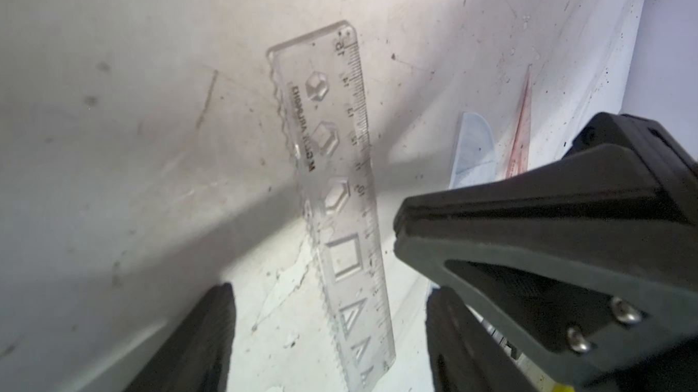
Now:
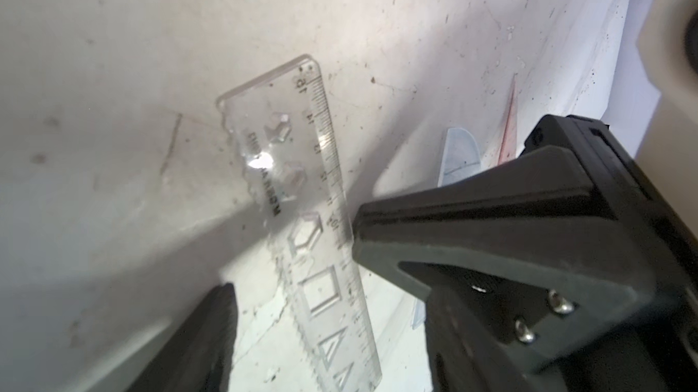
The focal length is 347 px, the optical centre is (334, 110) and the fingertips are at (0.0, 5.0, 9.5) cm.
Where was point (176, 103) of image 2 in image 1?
[213, 60]
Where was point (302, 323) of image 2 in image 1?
[326, 285]
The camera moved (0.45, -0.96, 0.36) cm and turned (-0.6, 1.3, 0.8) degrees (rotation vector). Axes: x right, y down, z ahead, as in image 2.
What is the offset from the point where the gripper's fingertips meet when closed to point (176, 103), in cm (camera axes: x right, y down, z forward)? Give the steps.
Match in image 1: (213, 60)
Lens distortion: small
Corrected for the turn = (213, 60) rotated by (0.6, -1.3, -0.8) degrees = (203, 58)
Disparity in y = 58 - 103 = -45 px
Pixels from centre = 58 - 110 = -52 px
Depth = (focal length × move down - pixels from centre × move ahead) / disparity = (347 × (-0.96) - (-52) × 0.36) / (-45) = (-333.12 - (-18.72)) / (-45) = -314.4 / (-45) = 7.0 cm
Right of the camera = (x - centre x) × depth / focal length = (176 - 334) × 7.0 / 347 = -3.2 cm
Down from the camera = (y - centre y) × depth / focal length = (103 - 110) × 7.0 / 347 = -0.1 cm
From the fingertips = (right, down, depth) - fingertips = (-3.2, -0.1, 7.0) - (0.0, 5.0, 9.5) = (-3.2, -5.1, -2.5) cm
Is that point where the fingertips would close? no
